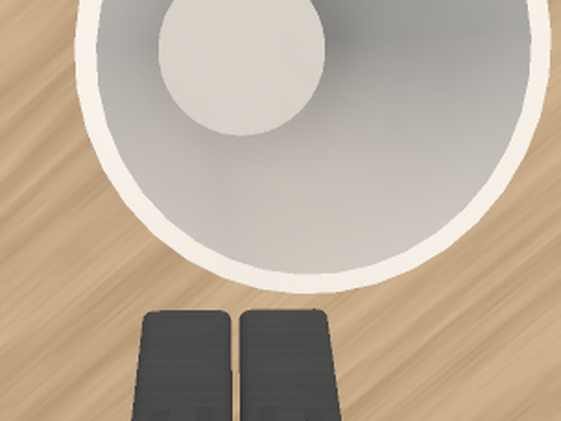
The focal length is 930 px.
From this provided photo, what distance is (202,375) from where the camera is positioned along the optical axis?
0.09 m

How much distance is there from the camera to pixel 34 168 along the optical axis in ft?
0.78

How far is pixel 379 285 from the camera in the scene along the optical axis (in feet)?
0.84

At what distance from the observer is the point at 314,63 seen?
0.24 m

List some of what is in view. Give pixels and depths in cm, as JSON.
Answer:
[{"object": "cup", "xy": [312, 47], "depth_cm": 23.7}]

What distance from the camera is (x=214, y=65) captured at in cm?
23.5

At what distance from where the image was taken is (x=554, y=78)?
0.25m

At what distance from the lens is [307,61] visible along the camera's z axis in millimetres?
238

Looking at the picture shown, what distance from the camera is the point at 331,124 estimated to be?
0.21 m
